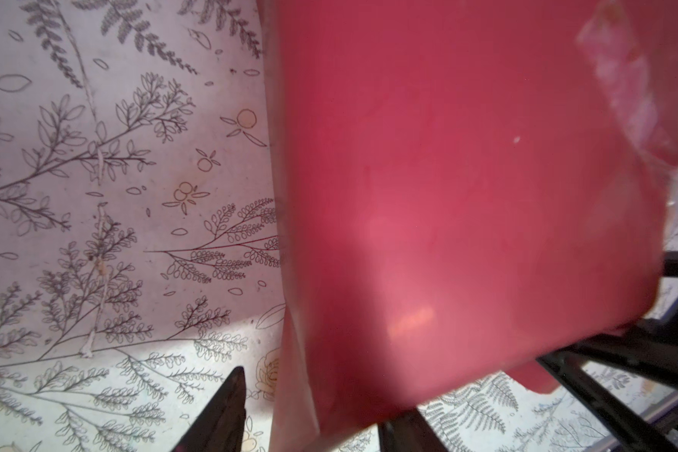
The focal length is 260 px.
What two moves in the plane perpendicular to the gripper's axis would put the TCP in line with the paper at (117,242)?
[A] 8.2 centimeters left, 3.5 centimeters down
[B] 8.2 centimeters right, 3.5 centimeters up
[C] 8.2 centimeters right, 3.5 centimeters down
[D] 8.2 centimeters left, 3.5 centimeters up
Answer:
[D]
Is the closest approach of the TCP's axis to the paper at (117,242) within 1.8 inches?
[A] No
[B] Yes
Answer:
[A]
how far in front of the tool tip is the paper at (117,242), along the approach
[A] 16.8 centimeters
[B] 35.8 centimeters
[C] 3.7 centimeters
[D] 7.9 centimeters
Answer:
[C]
